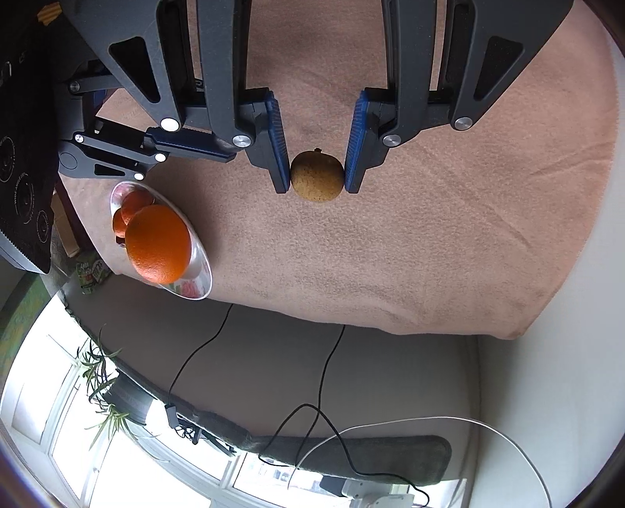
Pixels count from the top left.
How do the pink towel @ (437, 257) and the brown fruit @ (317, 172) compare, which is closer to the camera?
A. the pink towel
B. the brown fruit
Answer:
B. the brown fruit
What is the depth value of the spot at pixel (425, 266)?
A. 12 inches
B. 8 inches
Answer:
B. 8 inches
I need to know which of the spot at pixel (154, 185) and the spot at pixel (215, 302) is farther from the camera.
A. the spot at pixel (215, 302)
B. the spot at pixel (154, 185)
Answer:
A. the spot at pixel (215, 302)
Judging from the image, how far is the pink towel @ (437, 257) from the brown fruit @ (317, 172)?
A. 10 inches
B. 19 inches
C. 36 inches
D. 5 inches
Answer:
D. 5 inches
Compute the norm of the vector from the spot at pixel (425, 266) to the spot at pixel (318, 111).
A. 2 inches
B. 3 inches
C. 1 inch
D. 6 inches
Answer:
D. 6 inches
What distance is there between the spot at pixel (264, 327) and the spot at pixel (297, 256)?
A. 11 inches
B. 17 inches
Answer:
A. 11 inches
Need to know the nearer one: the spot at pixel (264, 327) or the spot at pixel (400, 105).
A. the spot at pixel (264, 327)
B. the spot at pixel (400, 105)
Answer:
B. the spot at pixel (400, 105)
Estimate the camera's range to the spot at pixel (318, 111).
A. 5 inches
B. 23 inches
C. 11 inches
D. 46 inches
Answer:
A. 5 inches
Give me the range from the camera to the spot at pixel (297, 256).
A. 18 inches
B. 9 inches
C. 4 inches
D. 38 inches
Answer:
B. 9 inches
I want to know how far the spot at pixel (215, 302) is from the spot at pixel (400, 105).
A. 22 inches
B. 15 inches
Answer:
A. 22 inches
